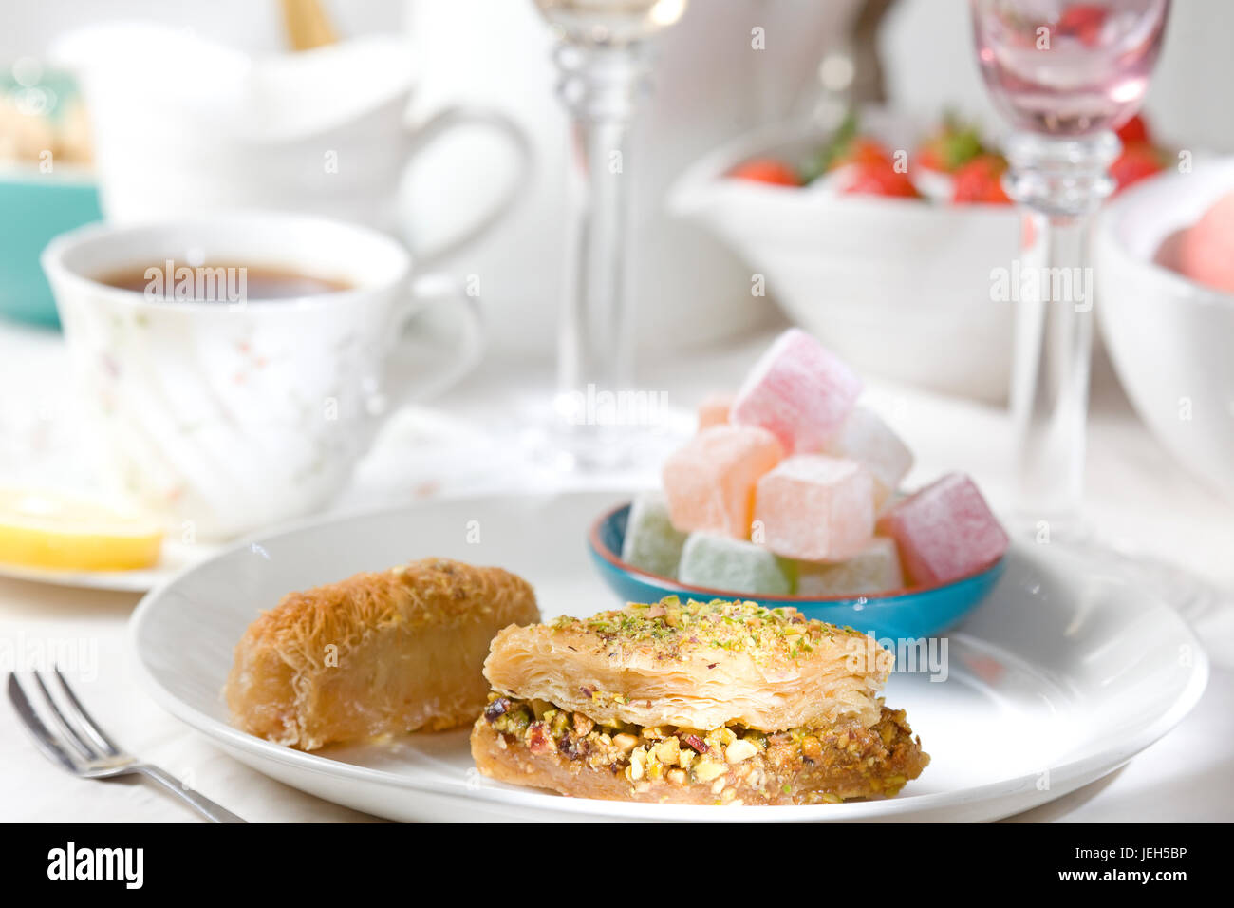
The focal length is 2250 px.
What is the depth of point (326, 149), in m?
0.712
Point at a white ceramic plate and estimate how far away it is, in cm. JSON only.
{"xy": [975, 723], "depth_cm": 50.2}
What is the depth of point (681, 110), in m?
0.790
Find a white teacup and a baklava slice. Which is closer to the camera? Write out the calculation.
White teacup: pixel (242, 364), depth ~ 59.8 cm
Baklava slice: pixel (694, 709), depth ~ 45.0 cm
Compare the depths: 45.0 < 59.8
Closer to the camera: baklava slice
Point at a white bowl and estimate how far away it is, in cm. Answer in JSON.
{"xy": [869, 266], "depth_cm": 72.4}
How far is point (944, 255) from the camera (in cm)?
71.0
